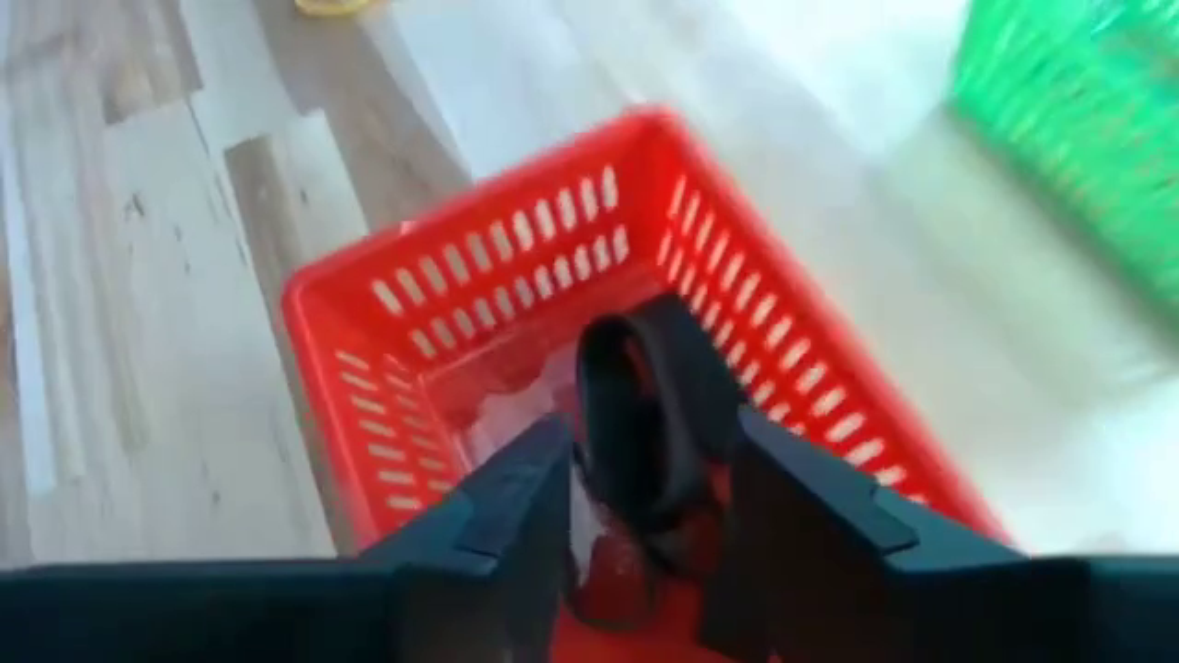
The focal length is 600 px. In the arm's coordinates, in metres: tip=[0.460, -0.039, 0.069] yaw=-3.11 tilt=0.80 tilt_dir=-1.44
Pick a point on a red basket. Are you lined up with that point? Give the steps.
Red basket: pixel (439, 314)
Going straight down, the gripper lands at: (661, 476)
Gap right in the picture: about -0.064 m
Gap up in the picture: about 0.051 m
Picture right, in the arm's axes = (cos(yaw), sin(yaw)) = (cos(-3.11), sin(-3.11)) = (-1.000, -0.032)
Picture up, in the arm's axes = (-sin(yaw), cos(yaw)) = (0.032, -1.000)
Move = gap right * picture right + gap up * picture up = -0.064 * (-1.000, -0.032) + 0.051 * (0.032, -1.000) = (0.066, -0.049) m
Goal = tip + move = (0.460, -0.039) + (0.066, -0.049) = (0.526, -0.088) m
Distance to move = sqrt(0.066^2 + (-0.049)^2) = 0.082 m
Lined up (within 0.02 m)? 0.082 >= 0.02, so no
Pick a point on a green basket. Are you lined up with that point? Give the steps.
Green basket: pixel (1065, 76)
Going straight down, the gripper lands at: (661, 476)
Gap right in the picture: about 0.124 m
Gap up in the picture: about 0.112 m
Picture right, in the arm's axes = (cos(yaw), sin(yaw)) = (cos(-3.11), sin(-3.11)) = (-1.000, -0.032)
Picture up, in the arm's axes = (-sin(yaw), cos(yaw)) = (0.032, -1.000)
Move = gap right * picture right + gap up * picture up = 0.124 * (-1.000, -0.032) + 0.112 * (0.032, -1.000) = (-0.120, -0.116) m
Goal = tip + move = (0.460, -0.039) + (-0.120, -0.116) = (0.340, -0.155) m
Distance to move = sqrt((-0.120)^2 + (-0.116)^2) = 0.167 m
Lined up (within 0.02 m)? 0.167 >= 0.02, so no
